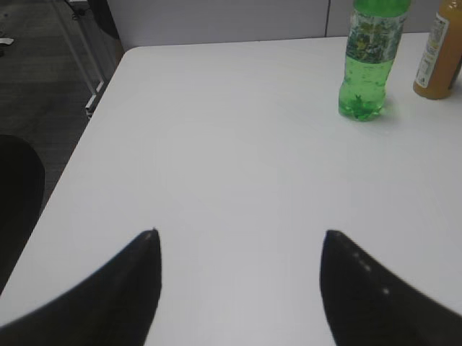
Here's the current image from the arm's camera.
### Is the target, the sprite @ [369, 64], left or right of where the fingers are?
Going by the photo, right.

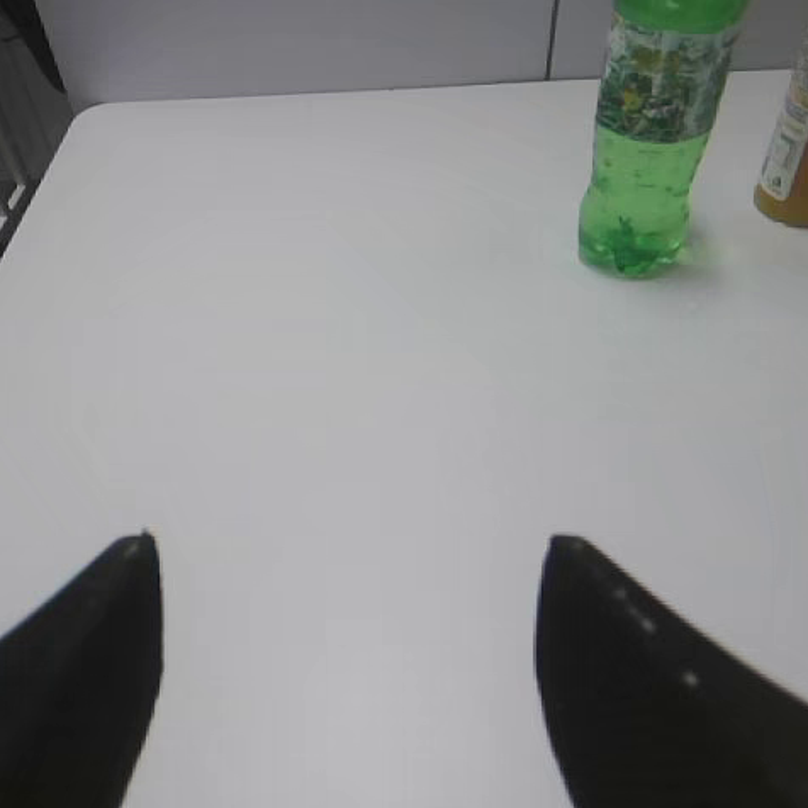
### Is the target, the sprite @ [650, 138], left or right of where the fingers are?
Going by the photo, right.

